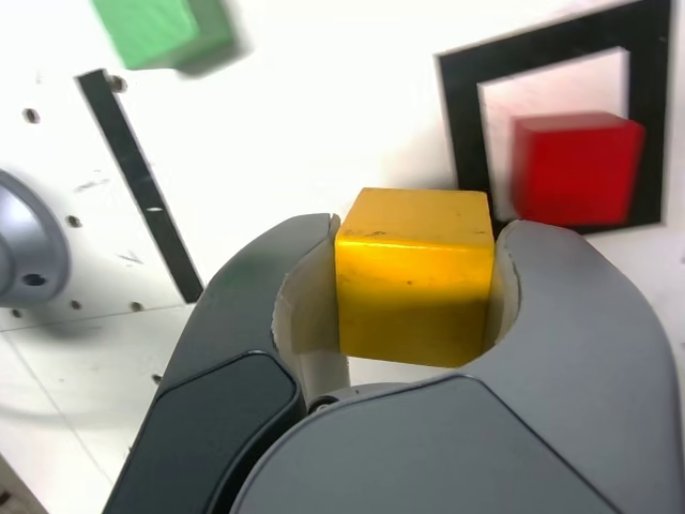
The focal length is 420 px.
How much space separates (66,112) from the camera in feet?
0.788

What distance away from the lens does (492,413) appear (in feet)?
0.184

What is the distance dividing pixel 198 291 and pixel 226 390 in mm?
226

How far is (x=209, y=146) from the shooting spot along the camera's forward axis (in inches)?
9.23

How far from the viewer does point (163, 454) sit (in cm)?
6.1

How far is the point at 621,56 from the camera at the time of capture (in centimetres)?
18.3

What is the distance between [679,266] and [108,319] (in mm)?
364

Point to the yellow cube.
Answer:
[416, 281]

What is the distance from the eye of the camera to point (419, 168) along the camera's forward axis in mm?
220

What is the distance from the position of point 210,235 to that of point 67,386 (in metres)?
0.213

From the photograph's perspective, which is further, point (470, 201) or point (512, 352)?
point (470, 201)

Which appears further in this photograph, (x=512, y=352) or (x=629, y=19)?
(x=629, y=19)

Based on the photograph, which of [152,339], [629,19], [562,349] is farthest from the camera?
[152,339]

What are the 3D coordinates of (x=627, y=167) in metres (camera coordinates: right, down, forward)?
(0.116, -0.036, 0.166)

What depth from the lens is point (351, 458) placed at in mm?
53

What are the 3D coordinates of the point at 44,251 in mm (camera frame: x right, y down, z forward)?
(-194, -4, 272)

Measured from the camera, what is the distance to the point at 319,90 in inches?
8.31

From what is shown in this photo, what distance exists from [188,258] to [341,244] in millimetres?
191
